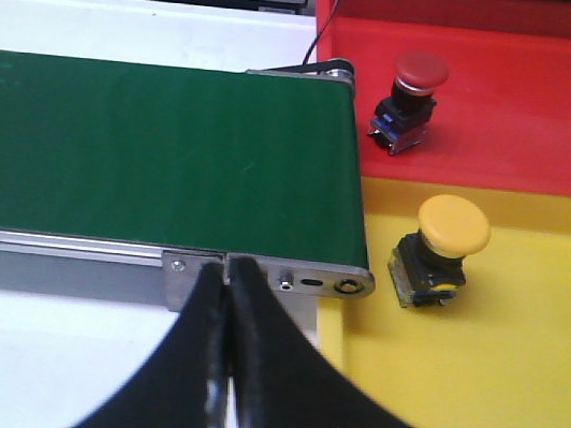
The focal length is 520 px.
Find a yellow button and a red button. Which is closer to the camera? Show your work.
Yellow button: at (455, 226), depth ≈ 28.6 cm
Red button: at (419, 69), depth ≈ 36.9 cm
Compare the depths: 28.6 < 36.9
Closer: yellow button
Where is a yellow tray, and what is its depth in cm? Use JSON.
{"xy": [481, 360], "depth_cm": 31.4}
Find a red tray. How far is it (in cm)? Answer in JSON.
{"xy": [500, 122], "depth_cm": 44.6}
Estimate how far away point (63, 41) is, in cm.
49.9
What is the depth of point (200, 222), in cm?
29.2
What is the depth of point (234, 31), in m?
0.519
